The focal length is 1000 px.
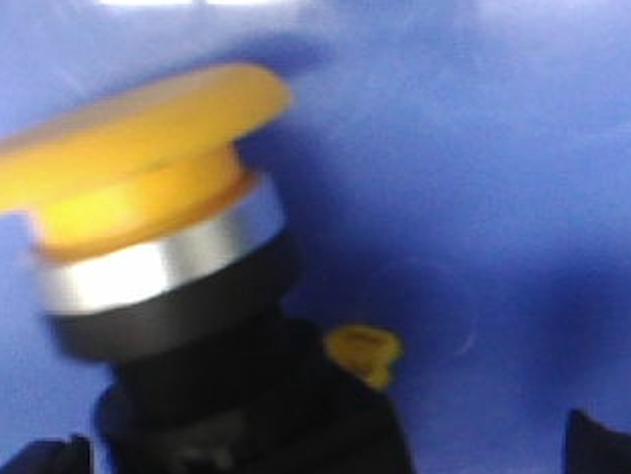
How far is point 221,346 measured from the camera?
10.7cm

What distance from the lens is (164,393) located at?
10.7 cm

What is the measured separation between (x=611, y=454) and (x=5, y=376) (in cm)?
8.3

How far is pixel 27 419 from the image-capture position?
5.66 inches

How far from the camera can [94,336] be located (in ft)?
0.342

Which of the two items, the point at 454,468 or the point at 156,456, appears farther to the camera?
the point at 454,468

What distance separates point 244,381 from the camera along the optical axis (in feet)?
0.355

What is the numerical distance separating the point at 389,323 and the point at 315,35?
3.9 cm

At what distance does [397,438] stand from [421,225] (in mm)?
29

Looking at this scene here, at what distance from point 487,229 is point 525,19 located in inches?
1.04

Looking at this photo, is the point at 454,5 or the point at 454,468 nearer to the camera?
the point at 454,5

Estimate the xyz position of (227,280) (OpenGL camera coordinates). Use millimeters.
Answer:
(-9, -5, -105)

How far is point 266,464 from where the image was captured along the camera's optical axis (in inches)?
4.27

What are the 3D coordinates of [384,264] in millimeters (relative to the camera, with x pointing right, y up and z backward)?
(9, -4, -131)

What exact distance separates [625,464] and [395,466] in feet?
0.082

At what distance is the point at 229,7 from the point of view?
4.81 inches

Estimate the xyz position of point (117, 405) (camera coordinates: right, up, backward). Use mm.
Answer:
(-23, -19, -114)

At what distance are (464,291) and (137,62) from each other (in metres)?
0.051

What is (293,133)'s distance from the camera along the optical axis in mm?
127

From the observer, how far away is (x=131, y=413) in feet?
0.366

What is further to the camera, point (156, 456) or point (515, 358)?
point (515, 358)
